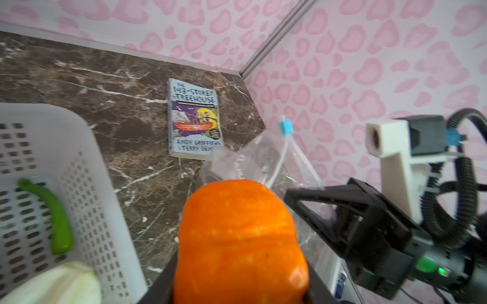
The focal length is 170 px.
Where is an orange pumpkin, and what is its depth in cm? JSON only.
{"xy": [242, 261], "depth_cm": 6.1}
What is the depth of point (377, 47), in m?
0.496
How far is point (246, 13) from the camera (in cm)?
51.0
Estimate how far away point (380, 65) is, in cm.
50.0
